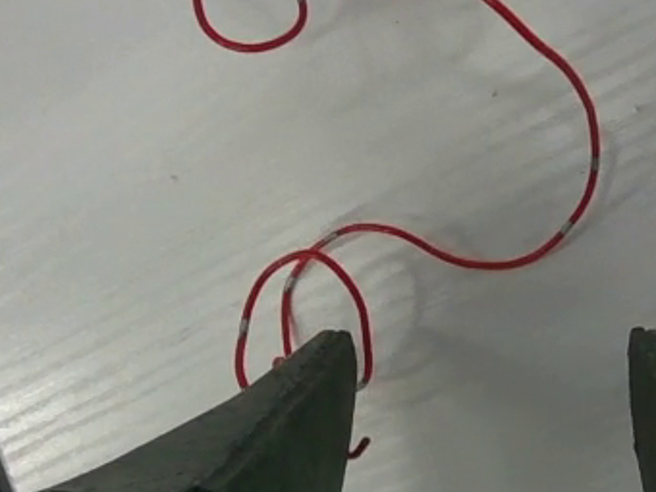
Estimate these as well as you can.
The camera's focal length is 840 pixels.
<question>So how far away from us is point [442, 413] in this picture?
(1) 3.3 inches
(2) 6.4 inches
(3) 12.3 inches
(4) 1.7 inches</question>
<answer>2</answer>
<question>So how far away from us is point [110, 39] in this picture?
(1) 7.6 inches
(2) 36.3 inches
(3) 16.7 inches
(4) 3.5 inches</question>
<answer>1</answer>
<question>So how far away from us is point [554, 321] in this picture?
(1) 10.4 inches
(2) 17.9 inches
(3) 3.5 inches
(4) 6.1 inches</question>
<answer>4</answer>
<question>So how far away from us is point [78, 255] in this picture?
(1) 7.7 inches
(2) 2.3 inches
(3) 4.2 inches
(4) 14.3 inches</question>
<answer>1</answer>
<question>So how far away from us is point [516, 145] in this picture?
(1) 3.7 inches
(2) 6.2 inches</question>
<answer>2</answer>
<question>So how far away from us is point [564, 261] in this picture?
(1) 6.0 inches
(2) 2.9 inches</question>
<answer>1</answer>
